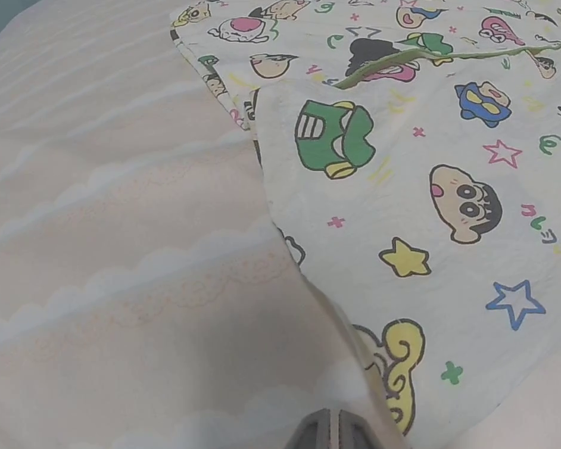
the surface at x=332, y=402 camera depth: 9.9 centimeters
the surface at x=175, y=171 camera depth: 17.6 centimeters
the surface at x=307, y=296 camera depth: 12.3 centimeters
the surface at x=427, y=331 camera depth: 9.5 centimeters
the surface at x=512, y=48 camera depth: 21.3 centimeters
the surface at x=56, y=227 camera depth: 16.8 centimeters
